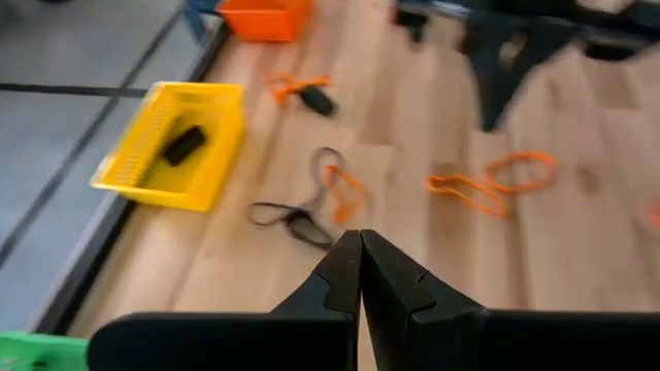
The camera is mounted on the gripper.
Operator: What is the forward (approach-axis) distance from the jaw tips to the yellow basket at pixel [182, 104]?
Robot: 33.2 cm
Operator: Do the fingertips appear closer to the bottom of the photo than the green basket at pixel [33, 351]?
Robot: no
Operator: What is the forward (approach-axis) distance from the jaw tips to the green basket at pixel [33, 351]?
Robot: 11.2 cm
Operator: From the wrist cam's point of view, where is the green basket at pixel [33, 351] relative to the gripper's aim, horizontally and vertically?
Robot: left by 25.5 cm, then down by 16.3 cm
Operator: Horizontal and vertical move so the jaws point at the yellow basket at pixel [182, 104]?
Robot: left by 20.0 cm, then up by 1.2 cm
